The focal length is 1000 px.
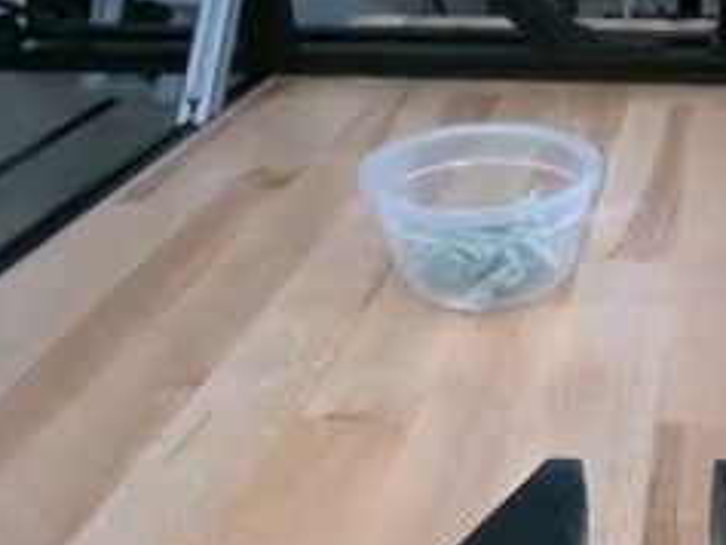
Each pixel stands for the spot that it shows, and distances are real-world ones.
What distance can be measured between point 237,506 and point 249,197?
0.908 ft

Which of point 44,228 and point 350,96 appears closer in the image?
point 44,228

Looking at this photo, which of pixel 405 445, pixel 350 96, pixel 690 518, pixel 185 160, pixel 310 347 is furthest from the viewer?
pixel 350 96

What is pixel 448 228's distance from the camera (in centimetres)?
42.1

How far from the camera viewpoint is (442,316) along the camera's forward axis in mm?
447

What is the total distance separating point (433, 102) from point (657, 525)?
45.8 centimetres

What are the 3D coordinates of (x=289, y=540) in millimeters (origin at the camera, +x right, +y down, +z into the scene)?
(-23, 87, 330)

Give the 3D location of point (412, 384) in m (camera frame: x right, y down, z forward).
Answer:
(0.020, 0.045, 0.402)

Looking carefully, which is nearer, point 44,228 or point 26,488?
point 26,488

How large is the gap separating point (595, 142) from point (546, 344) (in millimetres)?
244

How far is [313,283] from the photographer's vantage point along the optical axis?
0.49 meters

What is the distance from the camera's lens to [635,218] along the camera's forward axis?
0.52 meters

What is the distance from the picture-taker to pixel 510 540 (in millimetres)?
83

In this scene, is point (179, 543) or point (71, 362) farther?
point (71, 362)

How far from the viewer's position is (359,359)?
42.4 centimetres

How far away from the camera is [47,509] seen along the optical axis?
36.5 cm

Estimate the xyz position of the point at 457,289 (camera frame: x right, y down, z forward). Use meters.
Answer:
(0.042, 0.007, 0.444)

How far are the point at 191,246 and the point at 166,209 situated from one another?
0.05 metres

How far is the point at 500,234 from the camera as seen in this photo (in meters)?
0.42

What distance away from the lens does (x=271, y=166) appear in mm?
636

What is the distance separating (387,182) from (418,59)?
0.34 meters

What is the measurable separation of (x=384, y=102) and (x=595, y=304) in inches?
12.86

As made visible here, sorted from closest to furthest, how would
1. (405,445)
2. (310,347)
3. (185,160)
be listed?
(405,445) < (310,347) < (185,160)
